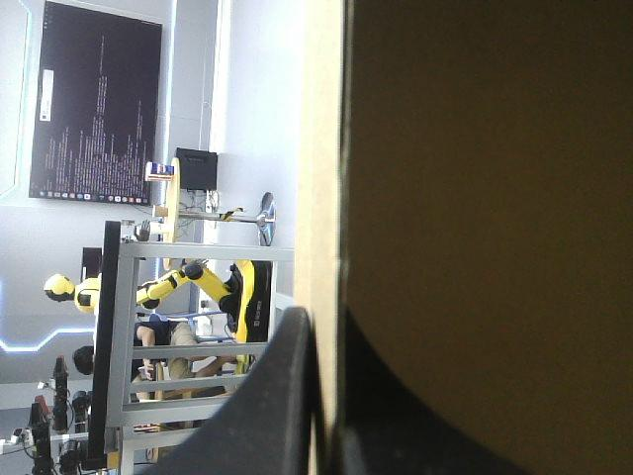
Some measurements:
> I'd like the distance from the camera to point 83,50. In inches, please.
244.7 inches
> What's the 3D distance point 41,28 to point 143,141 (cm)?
181.7 centimeters
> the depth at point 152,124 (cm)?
637.5 centimeters
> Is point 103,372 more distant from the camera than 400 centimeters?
No
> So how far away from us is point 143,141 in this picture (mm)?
6315 millimeters
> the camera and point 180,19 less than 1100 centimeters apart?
Yes
